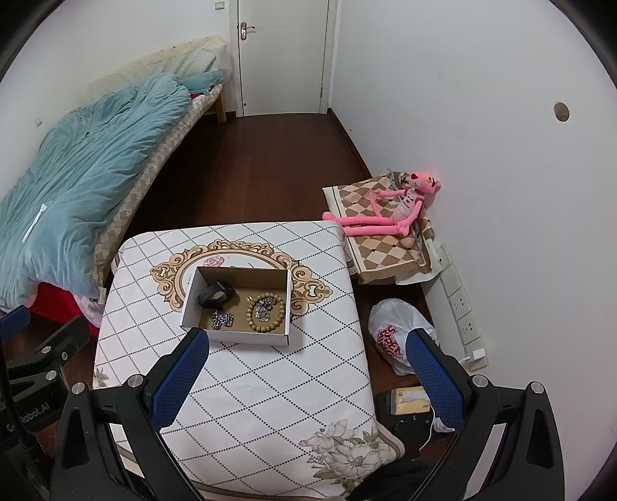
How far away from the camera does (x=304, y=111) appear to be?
2079 millimetres

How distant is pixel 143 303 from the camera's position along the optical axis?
423 millimetres

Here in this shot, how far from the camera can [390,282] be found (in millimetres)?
875

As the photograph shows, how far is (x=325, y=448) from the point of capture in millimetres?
297

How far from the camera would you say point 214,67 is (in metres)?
1.407

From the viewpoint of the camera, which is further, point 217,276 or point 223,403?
point 217,276

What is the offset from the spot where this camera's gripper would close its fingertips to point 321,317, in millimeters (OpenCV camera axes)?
(26, 67, 306)

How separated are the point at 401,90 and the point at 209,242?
3.325 ft

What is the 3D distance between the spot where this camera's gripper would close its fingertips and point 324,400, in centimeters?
29.1

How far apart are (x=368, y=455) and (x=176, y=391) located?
0.376 m

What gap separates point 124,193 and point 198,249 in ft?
1.385

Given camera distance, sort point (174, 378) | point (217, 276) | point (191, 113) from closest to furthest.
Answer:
point (174, 378) < point (217, 276) < point (191, 113)

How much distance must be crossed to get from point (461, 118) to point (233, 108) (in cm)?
216.6

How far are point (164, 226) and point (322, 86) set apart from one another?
6.270ft

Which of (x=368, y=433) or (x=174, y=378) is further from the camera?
(x=368, y=433)

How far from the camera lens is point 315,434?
1.022 ft

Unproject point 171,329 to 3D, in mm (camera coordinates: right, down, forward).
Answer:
(-263, 132, 399)

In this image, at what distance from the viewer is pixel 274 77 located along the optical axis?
1717 mm

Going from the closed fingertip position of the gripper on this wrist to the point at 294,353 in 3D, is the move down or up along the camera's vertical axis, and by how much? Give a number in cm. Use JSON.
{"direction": "down", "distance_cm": 12.3}

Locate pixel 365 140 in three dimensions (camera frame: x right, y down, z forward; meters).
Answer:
(0.378, -0.782, 1.347)

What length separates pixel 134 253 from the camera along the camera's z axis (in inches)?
19.42

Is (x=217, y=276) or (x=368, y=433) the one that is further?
(x=217, y=276)

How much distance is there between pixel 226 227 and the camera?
55.4 cm

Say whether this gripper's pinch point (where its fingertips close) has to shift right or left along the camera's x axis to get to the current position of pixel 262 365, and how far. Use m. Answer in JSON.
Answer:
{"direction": "left", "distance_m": 0.076}

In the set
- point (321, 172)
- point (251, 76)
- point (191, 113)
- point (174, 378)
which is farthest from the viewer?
point (251, 76)

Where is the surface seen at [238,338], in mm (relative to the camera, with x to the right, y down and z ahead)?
(-110, 124, 365)

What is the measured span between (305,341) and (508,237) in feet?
1.803
